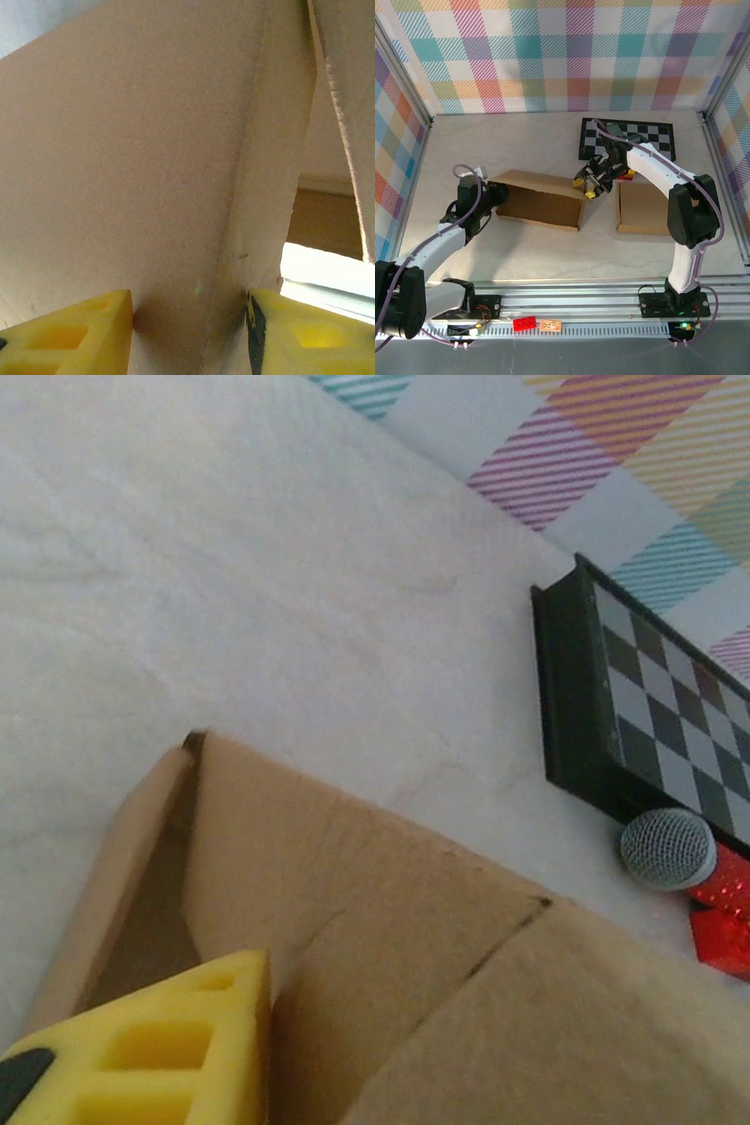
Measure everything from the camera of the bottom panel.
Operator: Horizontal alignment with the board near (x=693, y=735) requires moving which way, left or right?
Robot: right
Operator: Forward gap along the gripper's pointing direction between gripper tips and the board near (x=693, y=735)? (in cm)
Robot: 32.4 centimeters
